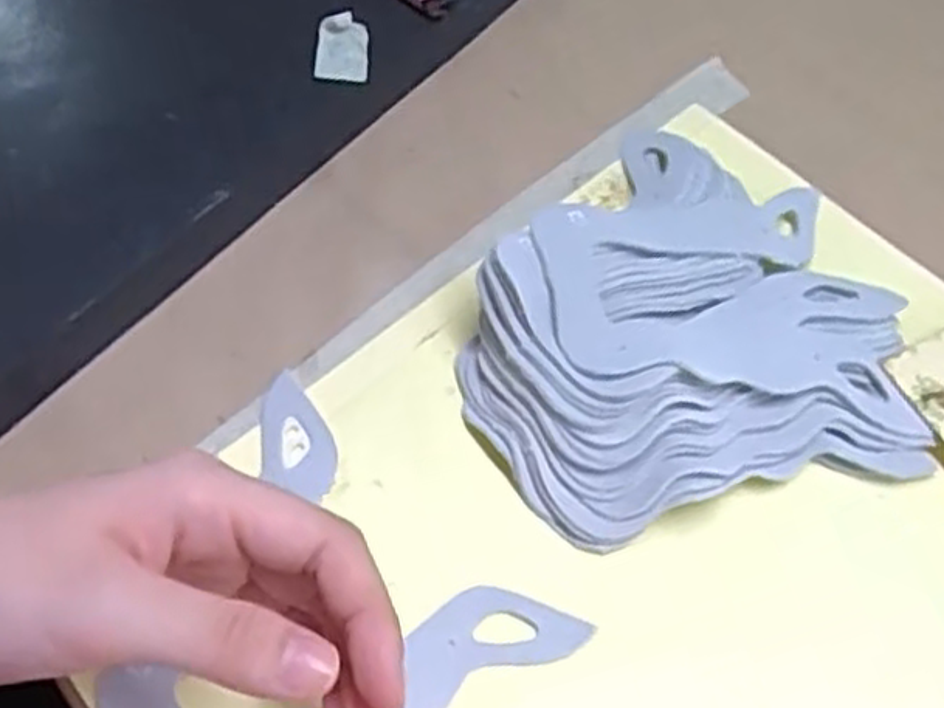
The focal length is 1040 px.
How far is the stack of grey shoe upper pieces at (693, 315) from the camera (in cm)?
35.4
